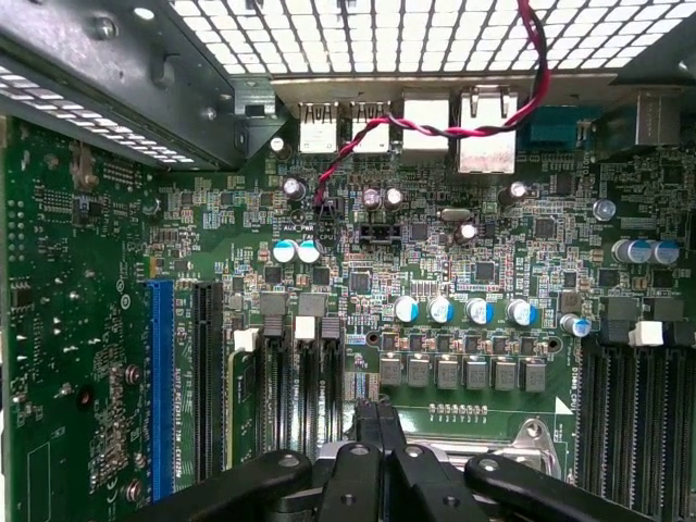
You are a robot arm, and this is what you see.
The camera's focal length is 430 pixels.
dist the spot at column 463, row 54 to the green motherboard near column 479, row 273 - 76 millimetres
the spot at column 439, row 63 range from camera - 116 millimetres
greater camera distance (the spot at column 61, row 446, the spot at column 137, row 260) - The spot at column 137, row 260
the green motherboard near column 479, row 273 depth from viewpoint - 158 millimetres
